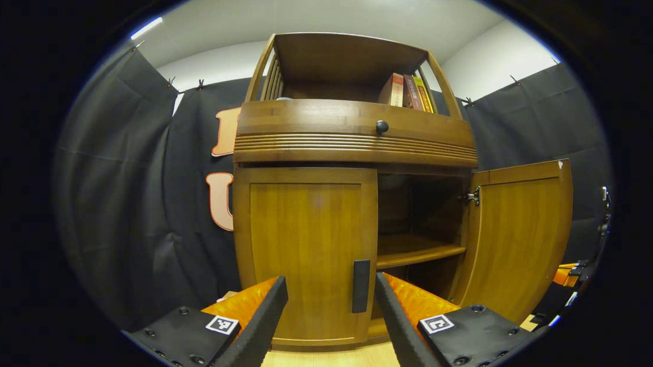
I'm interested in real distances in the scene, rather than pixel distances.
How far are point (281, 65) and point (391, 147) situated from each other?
663 millimetres

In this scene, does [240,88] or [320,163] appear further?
[240,88]

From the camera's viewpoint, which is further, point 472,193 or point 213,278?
point 213,278

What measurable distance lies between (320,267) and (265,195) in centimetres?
18.5

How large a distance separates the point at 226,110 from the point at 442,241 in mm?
1164

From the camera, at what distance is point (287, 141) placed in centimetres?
32.7

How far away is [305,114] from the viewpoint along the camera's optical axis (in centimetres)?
33.8

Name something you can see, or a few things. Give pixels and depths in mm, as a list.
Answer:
- inner shelf (418, 250): 418 mm
- round knob (382, 126): 328 mm
- wooden shoe cabinet (353, 137): 338 mm
- dark upright handle (360, 285): 300 mm

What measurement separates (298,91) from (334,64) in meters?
0.222

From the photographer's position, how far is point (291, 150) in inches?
12.80

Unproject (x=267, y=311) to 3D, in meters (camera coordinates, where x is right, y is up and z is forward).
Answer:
(-0.037, -0.089, 0.086)

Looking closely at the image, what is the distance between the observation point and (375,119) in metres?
0.348

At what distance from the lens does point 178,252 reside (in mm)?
651

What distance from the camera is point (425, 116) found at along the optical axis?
0.361 metres

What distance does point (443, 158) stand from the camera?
35.0 cm

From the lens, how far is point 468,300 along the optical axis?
0.297 metres

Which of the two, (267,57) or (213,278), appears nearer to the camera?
(267,57)

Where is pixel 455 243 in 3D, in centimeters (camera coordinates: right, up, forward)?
(35.9, -18.4, 40.6)
